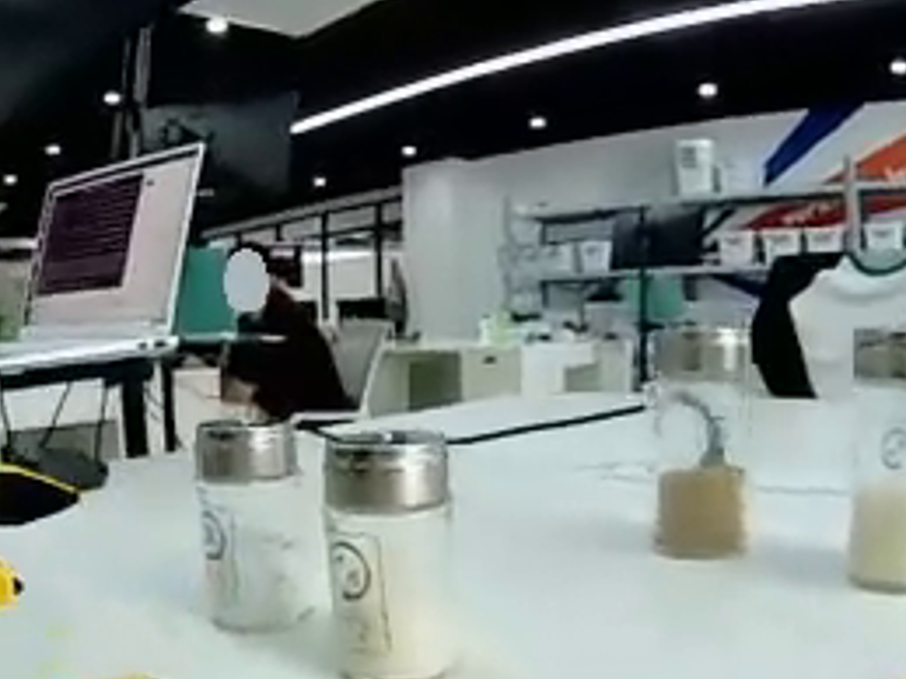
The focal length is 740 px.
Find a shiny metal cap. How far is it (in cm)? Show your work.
Location: (400, 467)
Endpoints: (327, 470), (446, 470)
Apparent size = 446 - 327 = 119 px
Real size ≈ 4.0 cm
Distance from the camera = focal length * real size / apparent size = 740 * 4.0 / 119 = 24.9 cm
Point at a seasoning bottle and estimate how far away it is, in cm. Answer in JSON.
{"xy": [904, 365], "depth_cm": 29.3}
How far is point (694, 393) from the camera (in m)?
0.371
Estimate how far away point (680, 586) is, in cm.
33.6
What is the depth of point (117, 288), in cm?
81.8
